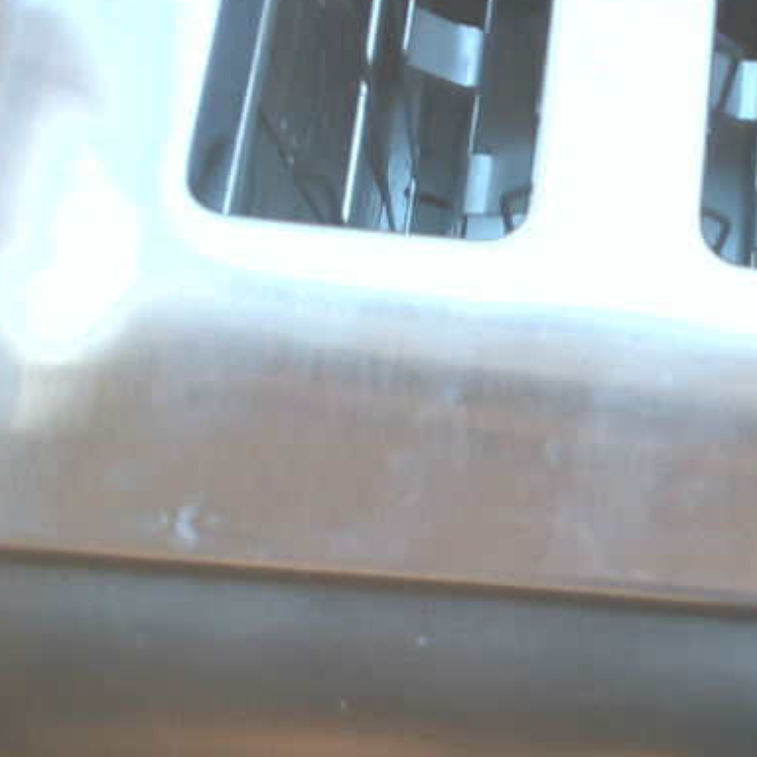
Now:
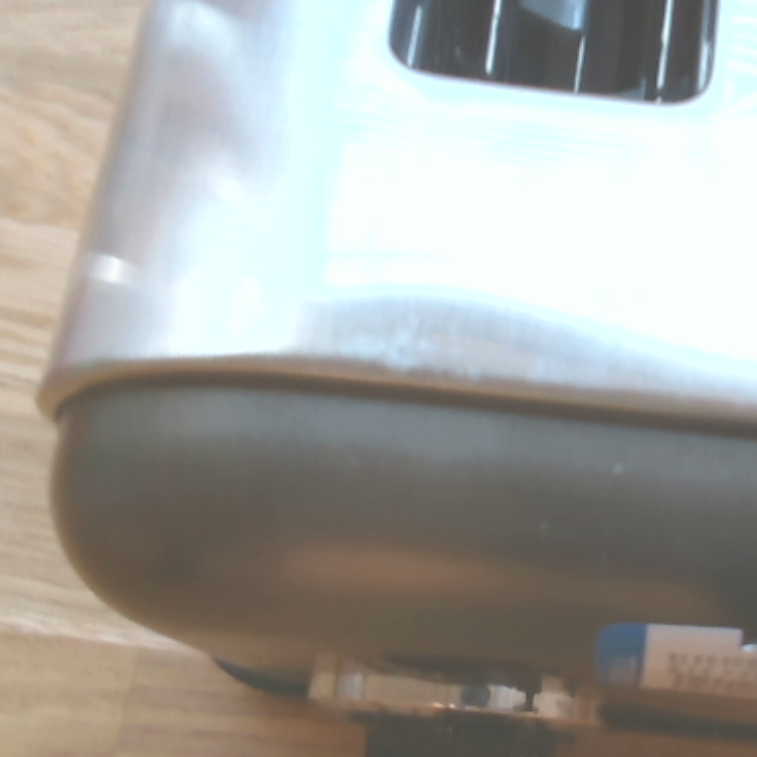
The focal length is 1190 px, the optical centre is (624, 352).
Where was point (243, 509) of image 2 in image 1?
[35, 688]
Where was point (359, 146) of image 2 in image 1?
[147, 300]
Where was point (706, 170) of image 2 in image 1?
[520, 314]
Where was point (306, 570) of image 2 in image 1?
[105, 747]
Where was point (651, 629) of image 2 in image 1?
out of view
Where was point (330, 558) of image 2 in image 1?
[127, 736]
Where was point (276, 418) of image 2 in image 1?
[62, 597]
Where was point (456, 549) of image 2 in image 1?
[256, 727]
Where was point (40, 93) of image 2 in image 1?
out of view
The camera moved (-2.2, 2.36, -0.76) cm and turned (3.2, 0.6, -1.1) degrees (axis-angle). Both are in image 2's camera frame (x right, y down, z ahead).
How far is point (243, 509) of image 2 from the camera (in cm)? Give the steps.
Same point in image 1: (35, 688)
Lens distortion: small
With the camera's turn undone = (35, 688) rotated by (-3.2, -0.6, 1.1) degrees = (2, 751)
Disparity in y = 751 - 509 = 242 px
Pixels from centre = 751 - 352 = 399 px
Depth = (focal length · move down - pixels from centre · move ahead) / disparity = (1190 · 2.36 - 399 · (-0.76)) / 242 = (2808.4 - (-303.24)) / 242 = 3111.64 / 242 = 12.9 cm
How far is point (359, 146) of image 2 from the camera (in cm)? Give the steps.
Same point in image 1: (147, 300)
Lens distortion: small
With the camera's turn undone = (147, 300) rotated by (-3.2, -0.6, 1.1) degrees = (133, 357)
Disparity in x = 133 - 359 = -226 px
Pixels from centre = 133 - 624 = -491 px
Depth = (focal length · move right - pixels from centre · move ahead) / disparity = (1190 · (-2.2) - (-491) · (-0.76)) / (-226) = (-2618 - 373.16) / (-226) = -2991.16 / (-226) = 13.2 cm
